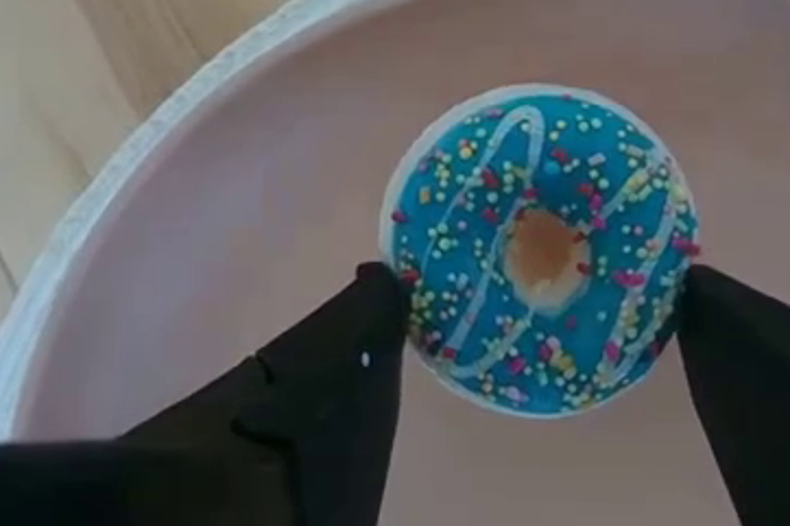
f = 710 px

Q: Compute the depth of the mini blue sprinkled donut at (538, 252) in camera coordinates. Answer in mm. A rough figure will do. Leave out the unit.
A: 100
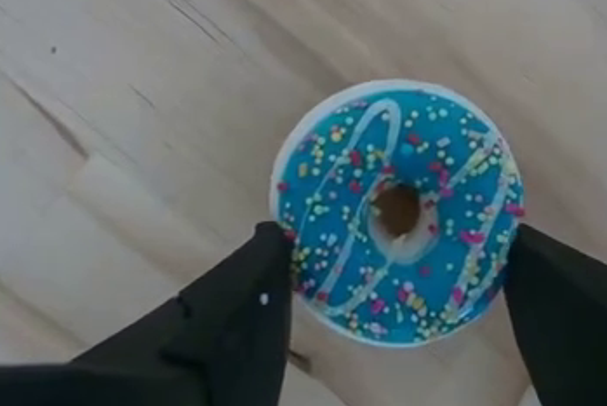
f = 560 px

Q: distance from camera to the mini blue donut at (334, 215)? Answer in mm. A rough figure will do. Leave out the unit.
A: 95
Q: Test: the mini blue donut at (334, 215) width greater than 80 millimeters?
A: no
